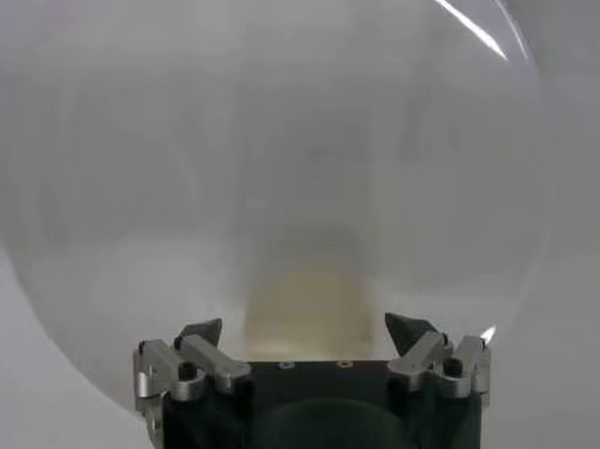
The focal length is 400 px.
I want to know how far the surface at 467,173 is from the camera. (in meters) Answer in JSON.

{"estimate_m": 0.254}

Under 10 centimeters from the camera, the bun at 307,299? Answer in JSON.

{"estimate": false}

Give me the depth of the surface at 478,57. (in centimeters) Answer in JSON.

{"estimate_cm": 24.2}

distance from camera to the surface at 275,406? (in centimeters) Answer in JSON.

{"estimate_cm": 13.8}

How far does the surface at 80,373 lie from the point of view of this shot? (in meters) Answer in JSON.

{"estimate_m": 0.240}

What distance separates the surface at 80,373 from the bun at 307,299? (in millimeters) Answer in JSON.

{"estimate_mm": 147}

